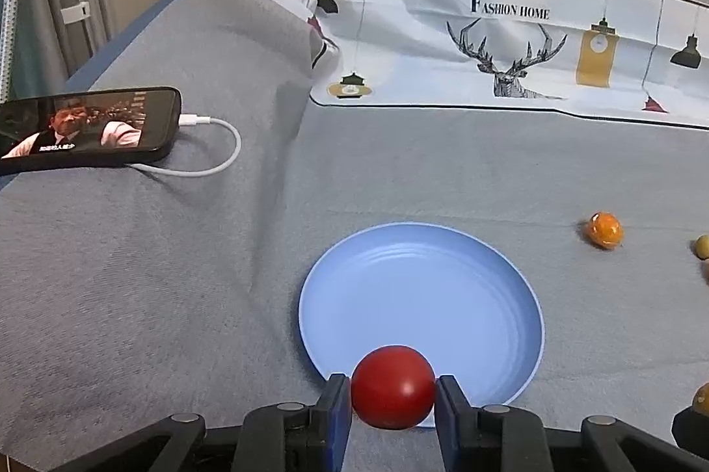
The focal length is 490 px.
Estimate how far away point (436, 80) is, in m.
0.680
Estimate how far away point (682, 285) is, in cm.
47.2
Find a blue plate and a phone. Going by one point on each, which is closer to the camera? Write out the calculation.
Blue plate: pixel (436, 290), depth ~ 42.7 cm
Phone: pixel (103, 127), depth ~ 27.9 cm
Compare the depths: 27.9 < 42.7
Answer: phone
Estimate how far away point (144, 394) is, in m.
0.231
